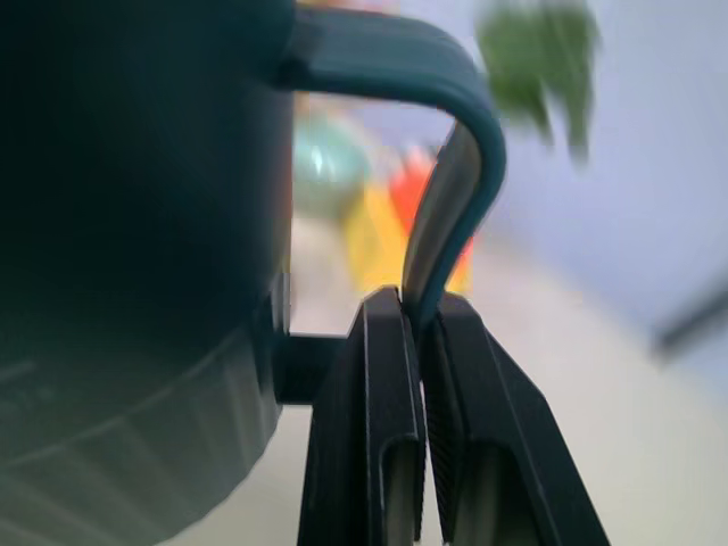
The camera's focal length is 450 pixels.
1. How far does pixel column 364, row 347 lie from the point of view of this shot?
Approximately 70 mm.
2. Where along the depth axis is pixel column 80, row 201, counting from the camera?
Approximately 56 mm.
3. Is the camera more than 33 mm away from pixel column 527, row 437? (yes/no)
Yes.
